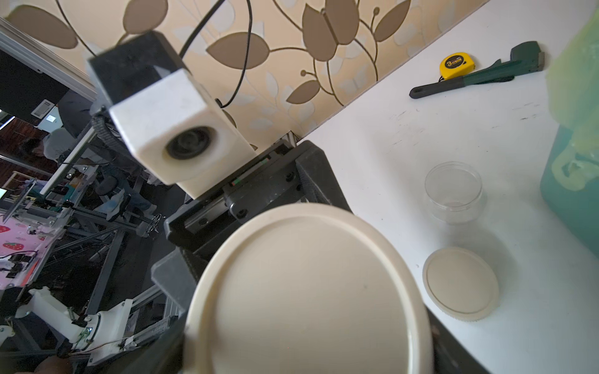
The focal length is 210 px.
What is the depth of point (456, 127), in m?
0.421
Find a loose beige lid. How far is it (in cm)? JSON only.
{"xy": [460, 283], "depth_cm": 26.3}
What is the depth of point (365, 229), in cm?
7.7
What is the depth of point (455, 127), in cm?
42.2
